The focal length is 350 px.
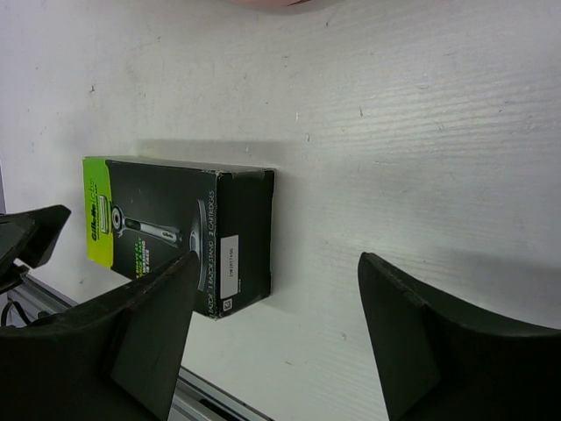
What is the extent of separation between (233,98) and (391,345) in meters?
0.210

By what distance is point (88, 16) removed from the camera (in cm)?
37.7

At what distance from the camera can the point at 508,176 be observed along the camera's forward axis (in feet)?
0.517

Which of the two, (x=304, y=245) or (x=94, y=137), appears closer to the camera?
(x=304, y=245)

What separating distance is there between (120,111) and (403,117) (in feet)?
0.977

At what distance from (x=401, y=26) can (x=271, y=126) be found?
0.329ft

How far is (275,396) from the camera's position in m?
0.268

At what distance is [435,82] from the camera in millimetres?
172

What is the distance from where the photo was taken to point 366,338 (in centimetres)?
21.3

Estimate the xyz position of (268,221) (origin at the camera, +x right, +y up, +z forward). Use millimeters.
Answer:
(-7, -9, 245)

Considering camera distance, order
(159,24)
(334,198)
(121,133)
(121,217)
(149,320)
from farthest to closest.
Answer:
(121,133), (159,24), (121,217), (334,198), (149,320)

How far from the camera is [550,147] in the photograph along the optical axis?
0.147 metres

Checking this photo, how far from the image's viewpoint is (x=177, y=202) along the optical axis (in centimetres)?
22.7

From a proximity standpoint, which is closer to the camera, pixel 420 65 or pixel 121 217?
pixel 420 65

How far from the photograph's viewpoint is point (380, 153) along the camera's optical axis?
19.4cm

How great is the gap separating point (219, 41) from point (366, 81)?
128 millimetres

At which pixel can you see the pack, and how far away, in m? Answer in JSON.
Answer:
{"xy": [180, 228], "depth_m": 0.228}

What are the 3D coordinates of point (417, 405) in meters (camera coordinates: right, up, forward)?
(0.034, -0.048, 0.084)
